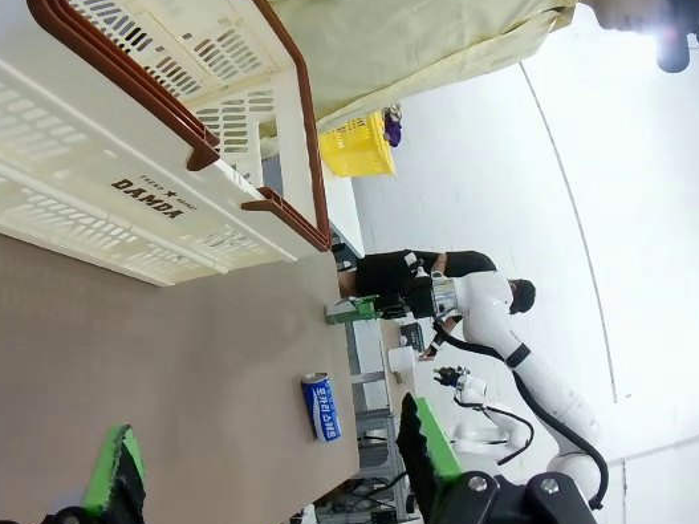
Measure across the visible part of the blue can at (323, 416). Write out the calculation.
Physical span ≈ 13.7 cm
Edges: (313, 374), (329, 440)
Span in pixels = √((329 − 313)² + (440 − 374)²) = 68 px
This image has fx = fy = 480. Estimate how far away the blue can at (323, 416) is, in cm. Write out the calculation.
Distance from the camera = focal length × physical span ÷ span in pixels = 480 × 13.7 ÷ 68 = 96.7 cm
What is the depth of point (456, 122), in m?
4.558
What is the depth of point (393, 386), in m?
2.733
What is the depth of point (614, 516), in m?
3.408
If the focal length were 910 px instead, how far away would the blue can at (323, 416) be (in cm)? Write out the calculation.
Distance from the camera = focal length × physical span ÷ span in pixels = 910 × 13.7 ÷ 68 = 183.3 cm
